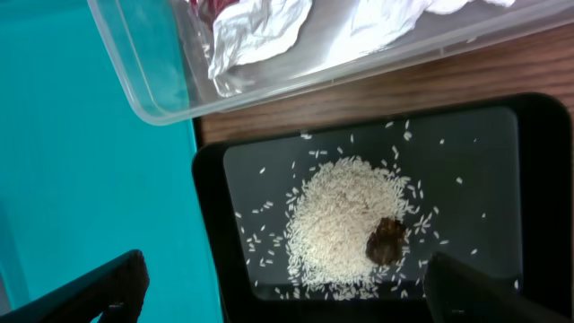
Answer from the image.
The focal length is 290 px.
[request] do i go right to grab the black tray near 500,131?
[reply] Yes
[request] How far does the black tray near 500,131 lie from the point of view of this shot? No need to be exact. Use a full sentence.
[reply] The black tray near 500,131 sits 23 cm from the camera.
